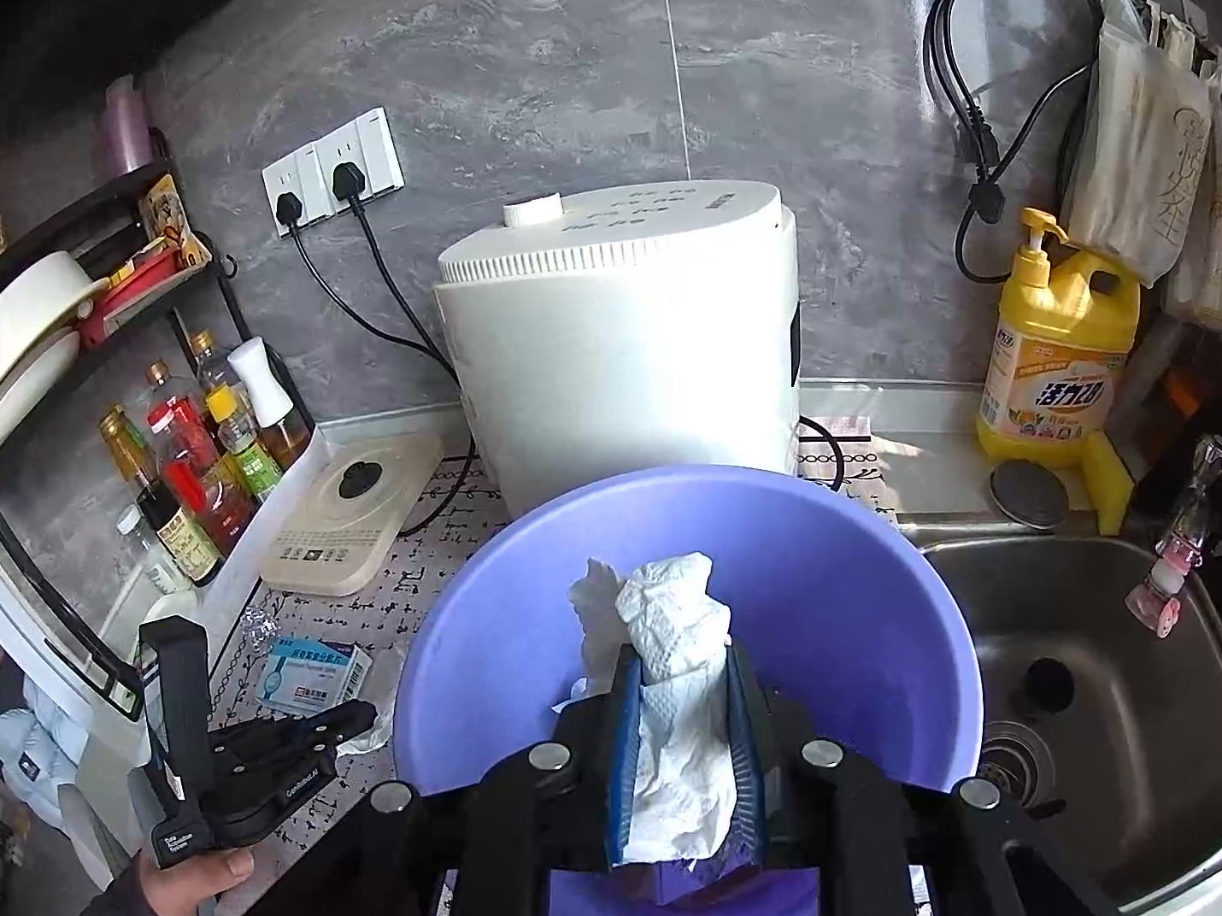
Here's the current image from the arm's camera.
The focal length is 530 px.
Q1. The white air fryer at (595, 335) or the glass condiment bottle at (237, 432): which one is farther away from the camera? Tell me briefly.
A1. The glass condiment bottle lies farther out.

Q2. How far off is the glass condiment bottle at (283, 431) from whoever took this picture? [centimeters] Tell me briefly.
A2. 49.7 cm, roughly.

